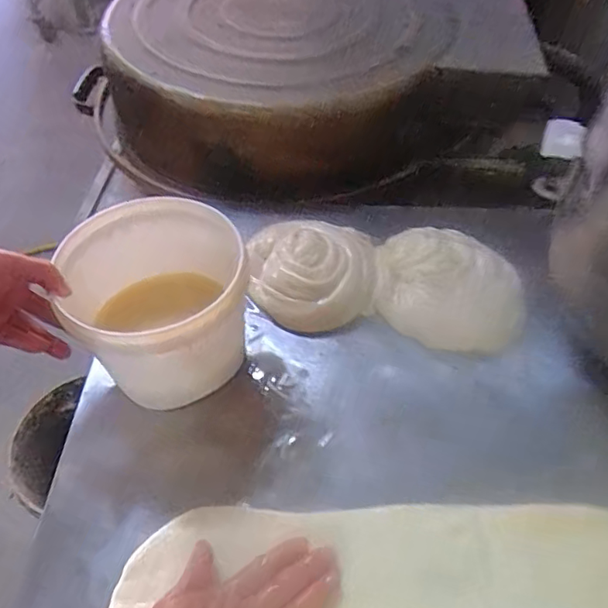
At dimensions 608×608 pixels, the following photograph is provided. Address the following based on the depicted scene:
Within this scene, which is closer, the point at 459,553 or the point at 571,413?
the point at 459,553

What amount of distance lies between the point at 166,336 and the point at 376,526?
0.863 ft

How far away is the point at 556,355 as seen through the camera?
636 mm

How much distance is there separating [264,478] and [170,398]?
132 millimetres

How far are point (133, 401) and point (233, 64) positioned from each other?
0.511m

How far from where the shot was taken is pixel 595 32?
29.34 inches

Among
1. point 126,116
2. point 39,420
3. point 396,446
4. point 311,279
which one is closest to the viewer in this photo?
point 396,446

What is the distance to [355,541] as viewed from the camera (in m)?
0.509

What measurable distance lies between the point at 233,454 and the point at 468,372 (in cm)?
27.8

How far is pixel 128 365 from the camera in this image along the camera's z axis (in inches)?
21.49

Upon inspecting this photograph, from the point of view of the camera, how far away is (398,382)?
639 mm

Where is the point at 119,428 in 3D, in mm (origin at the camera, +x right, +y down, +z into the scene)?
(-199, 135, 595)

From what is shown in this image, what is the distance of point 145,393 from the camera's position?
60.1cm

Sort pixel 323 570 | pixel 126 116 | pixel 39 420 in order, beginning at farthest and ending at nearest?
pixel 39 420, pixel 126 116, pixel 323 570

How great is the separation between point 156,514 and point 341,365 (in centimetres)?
25.6

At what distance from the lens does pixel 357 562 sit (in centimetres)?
49.8

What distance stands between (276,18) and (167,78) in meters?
0.237

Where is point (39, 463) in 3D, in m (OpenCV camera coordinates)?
(-0.512, 0.309, 1.058)

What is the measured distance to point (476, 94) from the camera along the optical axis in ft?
3.280

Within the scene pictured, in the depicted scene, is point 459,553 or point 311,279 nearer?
point 459,553

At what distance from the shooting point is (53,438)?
1.084 m

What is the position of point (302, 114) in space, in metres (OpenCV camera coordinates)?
(-0.003, -0.262, 0.792)
